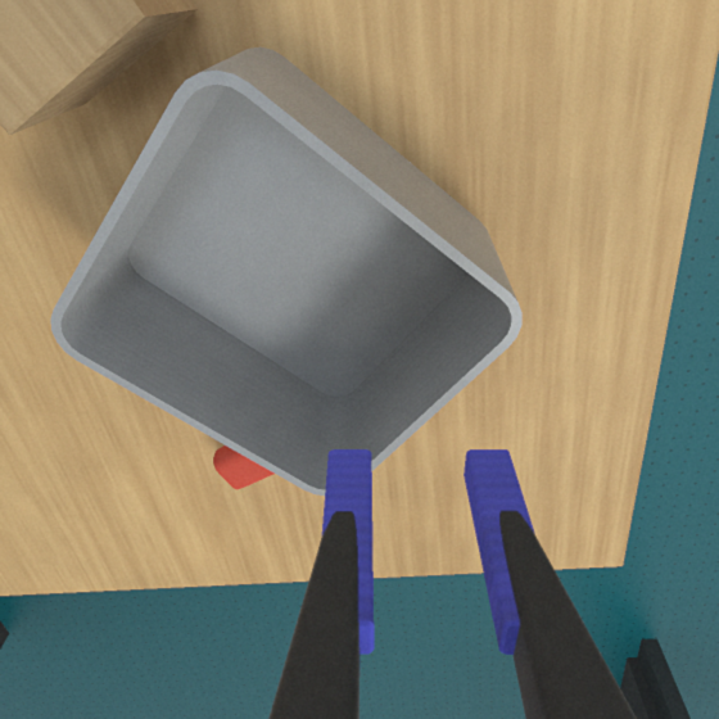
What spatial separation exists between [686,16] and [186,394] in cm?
23.7

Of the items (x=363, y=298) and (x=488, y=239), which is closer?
(x=488, y=239)

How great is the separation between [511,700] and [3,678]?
1.88m

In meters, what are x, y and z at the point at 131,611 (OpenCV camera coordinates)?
(-0.752, 0.832, 1.947)

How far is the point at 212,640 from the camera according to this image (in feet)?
6.62

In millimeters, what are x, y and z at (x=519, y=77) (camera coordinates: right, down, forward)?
(62, -109, 228)

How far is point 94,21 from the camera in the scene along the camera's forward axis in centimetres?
16.9

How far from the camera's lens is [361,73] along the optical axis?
22.9 centimetres

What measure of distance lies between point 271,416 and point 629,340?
0.580 ft

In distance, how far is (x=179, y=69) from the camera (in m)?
0.23

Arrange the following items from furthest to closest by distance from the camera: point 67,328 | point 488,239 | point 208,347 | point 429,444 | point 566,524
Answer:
point 566,524 > point 429,444 > point 208,347 > point 488,239 > point 67,328

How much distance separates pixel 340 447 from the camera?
274mm

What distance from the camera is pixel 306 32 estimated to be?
222 millimetres

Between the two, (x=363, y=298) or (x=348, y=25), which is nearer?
(x=348, y=25)

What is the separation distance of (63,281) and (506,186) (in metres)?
0.21

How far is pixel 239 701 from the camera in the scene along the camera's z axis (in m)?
2.23

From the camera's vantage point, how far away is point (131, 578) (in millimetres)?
401
